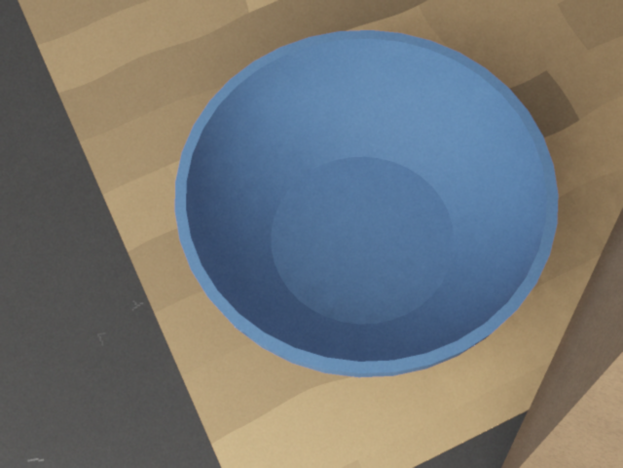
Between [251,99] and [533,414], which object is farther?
[251,99]

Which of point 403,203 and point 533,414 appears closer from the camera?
point 533,414

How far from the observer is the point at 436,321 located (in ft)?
0.893

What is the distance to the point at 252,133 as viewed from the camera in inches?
11.35

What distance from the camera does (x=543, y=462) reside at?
195 mm

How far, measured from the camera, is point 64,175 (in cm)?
30.6

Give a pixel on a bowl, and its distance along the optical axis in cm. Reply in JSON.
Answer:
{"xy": [366, 203], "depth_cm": 29.4}

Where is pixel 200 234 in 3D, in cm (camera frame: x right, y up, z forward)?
(-3.1, 0.0, 26.7)

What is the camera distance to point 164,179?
0.996ft

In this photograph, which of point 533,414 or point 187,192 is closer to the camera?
point 533,414

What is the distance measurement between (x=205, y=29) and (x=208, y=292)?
0.377ft

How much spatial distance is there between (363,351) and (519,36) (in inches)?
4.97

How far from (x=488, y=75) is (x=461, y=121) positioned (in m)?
0.019

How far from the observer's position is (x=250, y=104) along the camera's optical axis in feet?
0.931

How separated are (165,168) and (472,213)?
0.317ft

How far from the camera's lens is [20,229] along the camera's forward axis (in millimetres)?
299

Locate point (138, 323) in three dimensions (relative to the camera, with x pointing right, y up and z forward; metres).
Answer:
(-0.051, -0.026, 0.285)

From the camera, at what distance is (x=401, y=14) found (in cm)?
32.8
